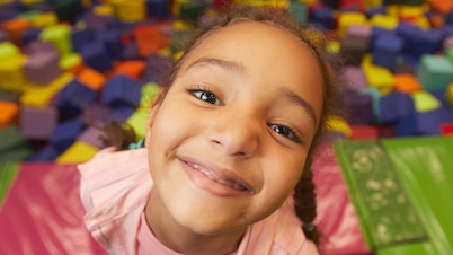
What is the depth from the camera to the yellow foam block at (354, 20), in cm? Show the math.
Edge pixels: (337, 23), (368, 23)
True size across the line of sight ~ 24.1 cm
Size in pixels = 368 - 337 = 31 px
Focal length ~ 350 px
Distance = focal length * true size / size in pixels = 350 * 24.1 / 31 = 272.1 cm
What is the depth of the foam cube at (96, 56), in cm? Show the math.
Edge pixels: (88, 43), (104, 72)
True size across the line of sight ~ 22.5 cm
Size in pixels = sqrt((104 - 88)**2 + (72 - 43)**2) = 33 px
Distance = focal length * true size / size in pixels = 350 * 22.5 / 33 = 238.6 cm
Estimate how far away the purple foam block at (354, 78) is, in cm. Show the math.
Edge pixels: (340, 78), (366, 78)
True size across the line of sight ~ 16.9 cm
Size in pixels = 366 - 340 = 26 px
Distance = focal length * true size / size in pixels = 350 * 16.9 / 26 = 227.5 cm
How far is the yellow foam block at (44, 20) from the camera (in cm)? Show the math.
Edge pixels: (31, 21), (57, 17)
True size across the line of sight ~ 21.2 cm
Size in pixels = sqrt((57 - 31)**2 + (21 - 17)**2) = 26 px
Distance = focal length * true size / size in pixels = 350 * 21.2 / 26 = 285.4 cm
